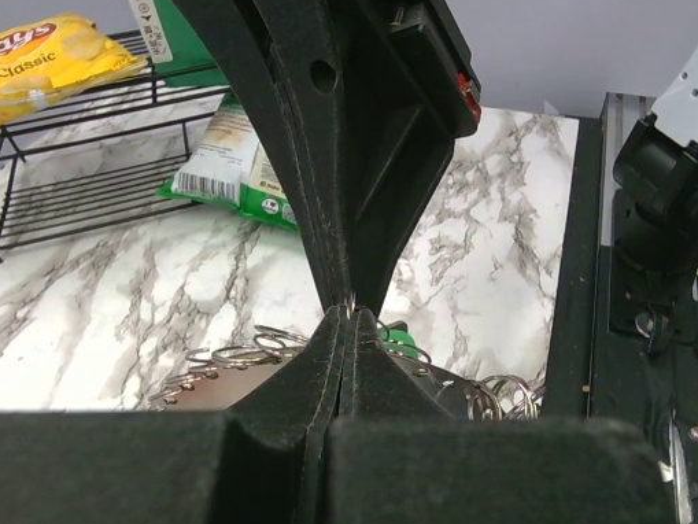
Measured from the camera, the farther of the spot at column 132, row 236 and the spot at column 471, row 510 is the spot at column 132, row 236.
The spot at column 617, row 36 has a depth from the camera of 65.7 cm.
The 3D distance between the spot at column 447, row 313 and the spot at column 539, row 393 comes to 10.7 cm.
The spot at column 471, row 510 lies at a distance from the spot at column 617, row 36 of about 77.2 cm.
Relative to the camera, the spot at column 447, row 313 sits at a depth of 49.5 cm.
